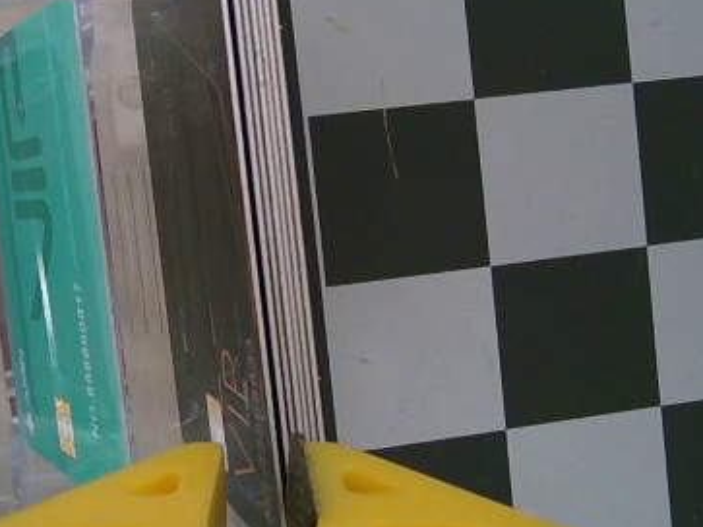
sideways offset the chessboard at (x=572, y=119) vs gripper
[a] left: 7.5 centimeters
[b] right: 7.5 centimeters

b

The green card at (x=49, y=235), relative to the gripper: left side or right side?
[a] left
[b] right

a

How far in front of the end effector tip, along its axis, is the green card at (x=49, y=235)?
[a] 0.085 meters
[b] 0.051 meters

b

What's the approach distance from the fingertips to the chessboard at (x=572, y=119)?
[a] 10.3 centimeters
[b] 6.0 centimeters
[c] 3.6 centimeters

a

